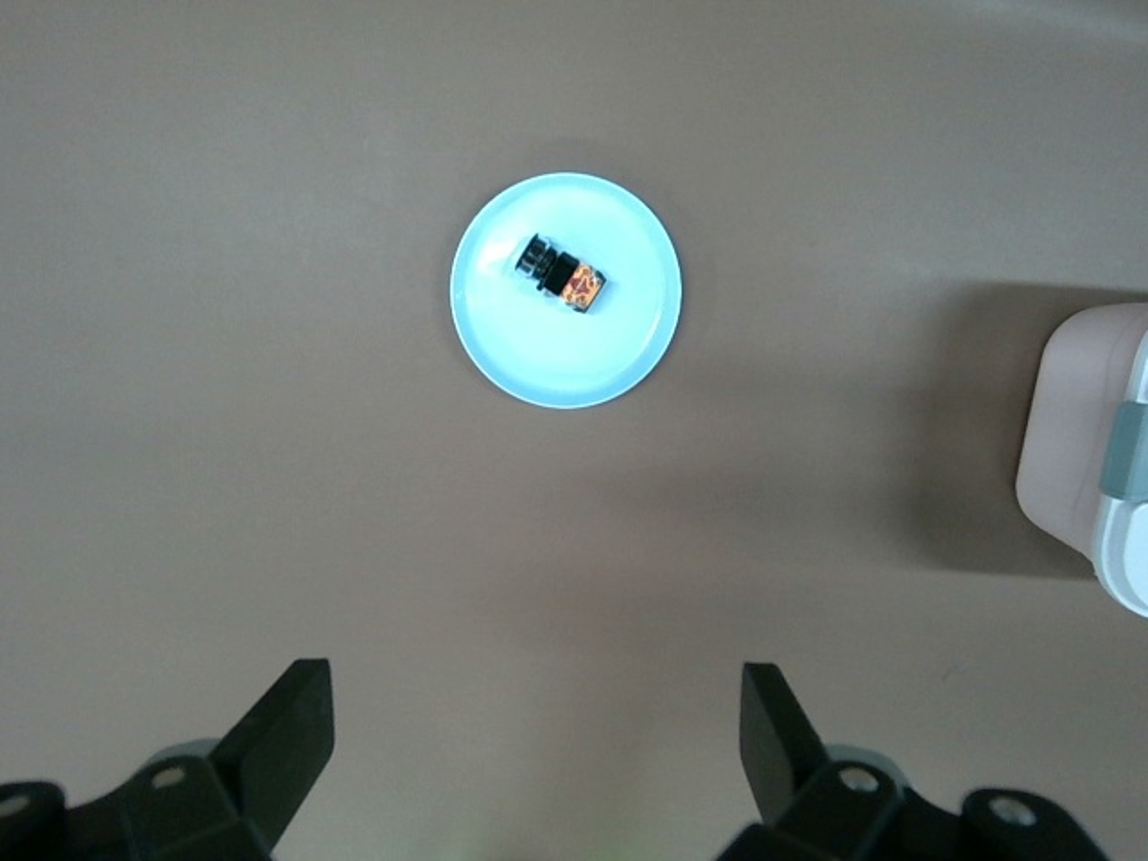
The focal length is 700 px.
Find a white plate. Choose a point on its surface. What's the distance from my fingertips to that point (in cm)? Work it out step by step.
Where the fingertips would meet: pixel (536, 701), depth ≈ 16.4 cm
White plate: pixel (547, 354), depth ≈ 58.1 cm
Forward = object depth - fingertip depth = 58.1 - 16.4 = 41.7 cm
Right of the fingertips ≈ -1.6 cm
Down from the fingertips ≈ -13.2 cm
Straight-line distance = sqrt(forward^2 + right^2 + down^2) = sqrt(41.7^2 + (-1.6)^2 + (-13.2)^2) = 43.8 cm
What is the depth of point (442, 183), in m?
0.558
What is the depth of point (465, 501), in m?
0.613
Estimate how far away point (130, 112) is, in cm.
54.4
